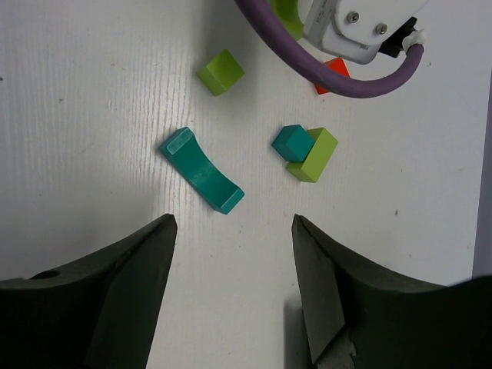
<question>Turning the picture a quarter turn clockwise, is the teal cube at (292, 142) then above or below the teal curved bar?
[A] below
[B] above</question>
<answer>[A]</answer>
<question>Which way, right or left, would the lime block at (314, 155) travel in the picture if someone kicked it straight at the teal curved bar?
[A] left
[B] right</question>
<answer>[A]</answer>
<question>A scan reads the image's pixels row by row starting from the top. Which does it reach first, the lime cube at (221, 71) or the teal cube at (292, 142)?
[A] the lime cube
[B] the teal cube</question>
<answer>[A]</answer>
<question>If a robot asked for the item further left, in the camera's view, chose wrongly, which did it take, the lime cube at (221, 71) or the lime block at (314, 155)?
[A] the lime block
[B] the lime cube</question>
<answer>[A]</answer>
